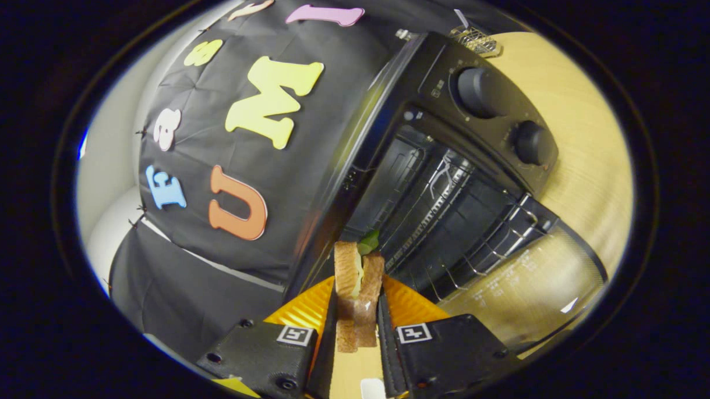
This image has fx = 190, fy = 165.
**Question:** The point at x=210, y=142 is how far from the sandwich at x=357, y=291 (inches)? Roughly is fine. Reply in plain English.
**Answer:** About 30 in.

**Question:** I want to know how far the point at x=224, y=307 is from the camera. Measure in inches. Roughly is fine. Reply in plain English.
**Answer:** 22 in from the camera.

